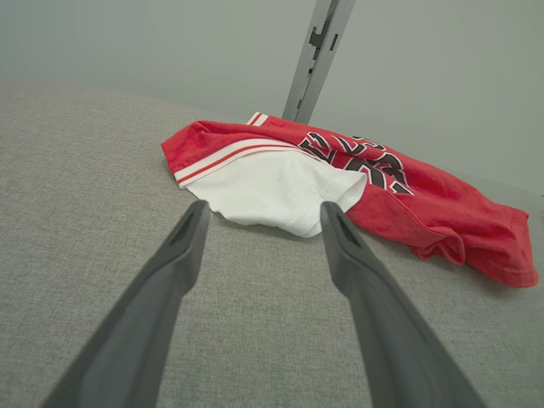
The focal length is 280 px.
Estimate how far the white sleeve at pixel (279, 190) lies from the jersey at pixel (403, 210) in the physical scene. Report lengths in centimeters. 11.2cm.
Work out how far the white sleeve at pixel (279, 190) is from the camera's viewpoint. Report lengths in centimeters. 24.4cm.
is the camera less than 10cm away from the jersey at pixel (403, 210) No.
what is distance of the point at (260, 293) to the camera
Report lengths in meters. 0.196m.
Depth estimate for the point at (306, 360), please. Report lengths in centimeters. 17.4cm.
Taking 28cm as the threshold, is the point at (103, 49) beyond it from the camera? Yes.
